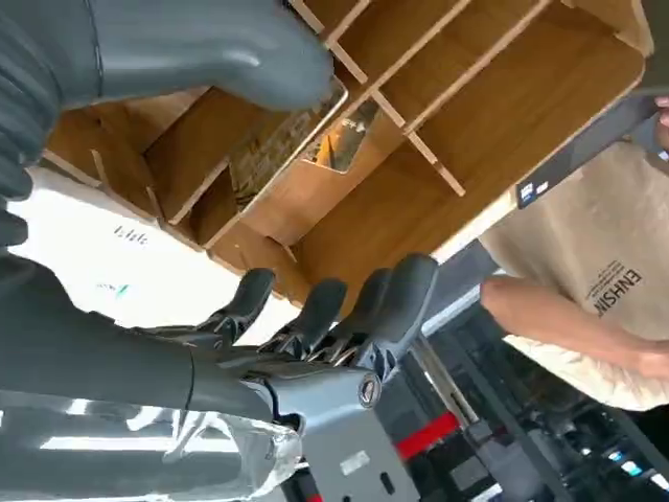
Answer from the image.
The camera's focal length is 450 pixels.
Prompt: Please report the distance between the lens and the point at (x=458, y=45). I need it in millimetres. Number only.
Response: 243

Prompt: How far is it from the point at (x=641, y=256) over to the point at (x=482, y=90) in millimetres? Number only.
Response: 531

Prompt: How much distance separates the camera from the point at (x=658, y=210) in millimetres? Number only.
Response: 666

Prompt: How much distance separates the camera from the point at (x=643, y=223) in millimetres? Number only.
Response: 672

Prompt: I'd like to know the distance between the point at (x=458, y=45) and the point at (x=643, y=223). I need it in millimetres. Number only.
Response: 587

